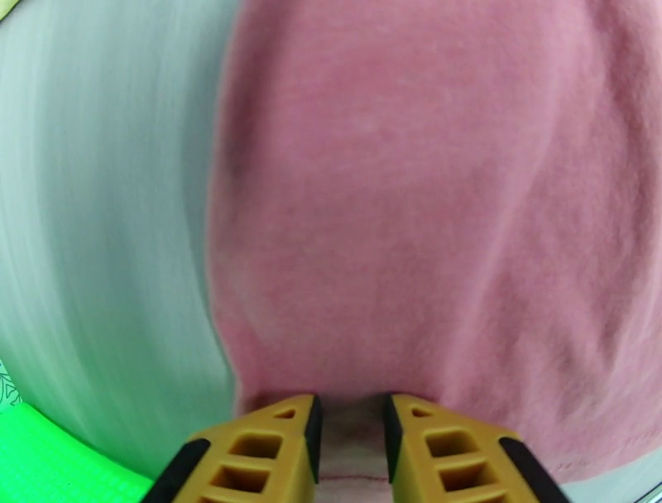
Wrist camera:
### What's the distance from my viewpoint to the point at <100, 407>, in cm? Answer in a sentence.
The point at <100, 407> is at a depth of 11.7 centimeters.

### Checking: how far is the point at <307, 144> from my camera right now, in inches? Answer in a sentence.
Looking through the camera, the point at <307, 144> is about 2.7 inches away.

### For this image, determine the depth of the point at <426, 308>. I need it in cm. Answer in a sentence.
In camera coordinates, the point at <426, 308> has a depth of 7.9 centimeters.

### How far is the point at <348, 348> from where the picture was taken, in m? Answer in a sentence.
Along the camera's viewing axis, the point at <348, 348> is 0.085 meters out.

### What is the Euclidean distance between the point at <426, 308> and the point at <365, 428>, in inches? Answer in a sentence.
Going straight from the point at <426, 308> to the point at <365, 428> covers 1.8 inches.

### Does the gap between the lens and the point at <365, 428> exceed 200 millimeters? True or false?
False

